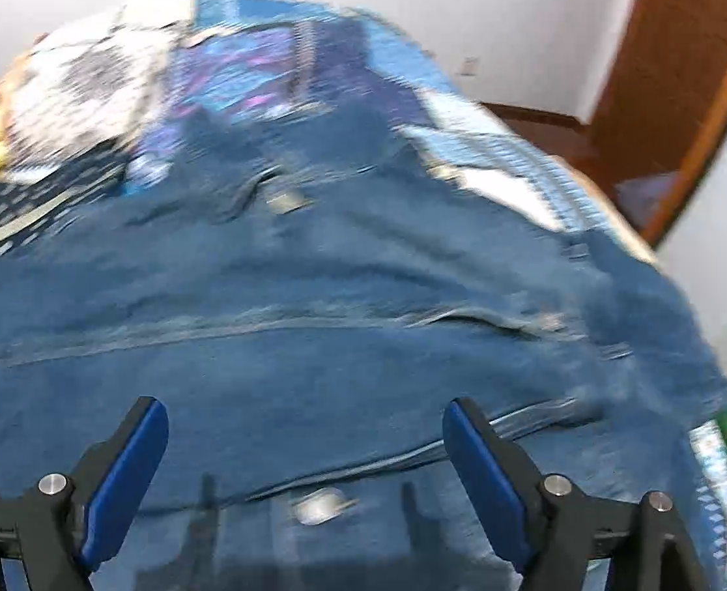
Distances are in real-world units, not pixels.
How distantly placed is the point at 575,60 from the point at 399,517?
7.422 ft

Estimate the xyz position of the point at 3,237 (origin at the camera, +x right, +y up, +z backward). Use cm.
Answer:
(-31.9, 5.4, -24.8)

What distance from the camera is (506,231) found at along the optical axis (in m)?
0.323

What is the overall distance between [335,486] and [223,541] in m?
0.059

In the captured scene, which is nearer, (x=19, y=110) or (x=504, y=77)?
(x=19, y=110)

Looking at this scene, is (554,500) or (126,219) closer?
(554,500)

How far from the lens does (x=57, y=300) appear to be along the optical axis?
216mm

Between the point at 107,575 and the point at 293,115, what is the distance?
351 mm

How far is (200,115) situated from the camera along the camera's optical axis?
0.285 metres

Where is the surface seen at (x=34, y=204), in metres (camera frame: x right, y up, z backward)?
(-0.314, 0.091, -0.283)

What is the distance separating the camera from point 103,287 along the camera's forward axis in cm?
22.7

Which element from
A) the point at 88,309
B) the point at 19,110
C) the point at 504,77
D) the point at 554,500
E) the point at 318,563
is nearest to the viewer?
the point at 554,500

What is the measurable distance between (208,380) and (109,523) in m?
0.142

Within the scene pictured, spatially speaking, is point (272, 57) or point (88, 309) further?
point (272, 57)

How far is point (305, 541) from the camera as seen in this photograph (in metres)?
0.150

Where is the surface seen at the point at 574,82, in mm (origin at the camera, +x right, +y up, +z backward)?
(1195, 1135, -1733)

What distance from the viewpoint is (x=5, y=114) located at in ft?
1.036

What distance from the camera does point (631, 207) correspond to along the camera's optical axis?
53.12 inches

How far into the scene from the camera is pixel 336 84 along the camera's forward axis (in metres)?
0.472

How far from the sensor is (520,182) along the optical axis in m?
0.404

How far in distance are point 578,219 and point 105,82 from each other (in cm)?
60.1

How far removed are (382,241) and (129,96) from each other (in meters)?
0.415

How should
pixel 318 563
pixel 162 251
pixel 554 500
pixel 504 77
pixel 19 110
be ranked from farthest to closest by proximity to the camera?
pixel 504 77, pixel 19 110, pixel 162 251, pixel 318 563, pixel 554 500
